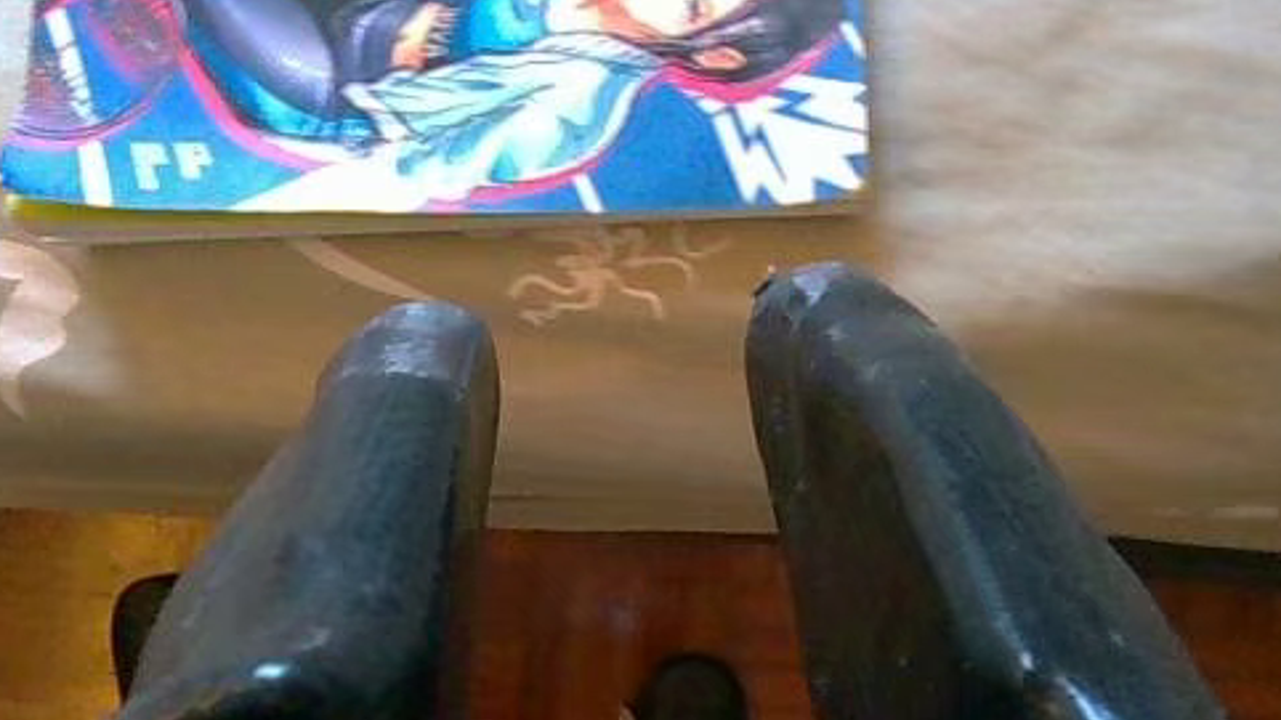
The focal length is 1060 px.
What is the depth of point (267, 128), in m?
0.26
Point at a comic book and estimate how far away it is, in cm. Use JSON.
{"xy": [341, 3], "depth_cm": 26.6}
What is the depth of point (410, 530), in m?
0.06
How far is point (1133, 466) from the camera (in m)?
0.28
